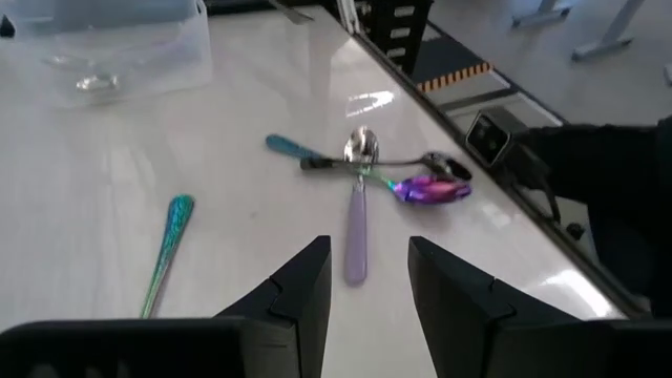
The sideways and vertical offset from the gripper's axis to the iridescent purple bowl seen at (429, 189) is 0.071m to the right and 0.048m down.
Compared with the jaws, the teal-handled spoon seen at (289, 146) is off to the left.
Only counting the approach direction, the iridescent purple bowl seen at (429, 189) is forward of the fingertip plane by 0.194m.
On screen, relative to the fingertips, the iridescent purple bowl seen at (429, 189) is higher.
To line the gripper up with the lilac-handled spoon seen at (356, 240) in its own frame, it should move 0.004m to the right and 0.083m down.
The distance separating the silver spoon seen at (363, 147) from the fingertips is 0.251m.
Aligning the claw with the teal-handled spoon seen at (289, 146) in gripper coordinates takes 0.065m to the left and 0.023m down.
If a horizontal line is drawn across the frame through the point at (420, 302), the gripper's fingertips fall above it.
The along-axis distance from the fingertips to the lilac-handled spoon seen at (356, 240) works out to 0.162m.
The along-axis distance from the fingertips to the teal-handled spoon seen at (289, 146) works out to 0.263m.
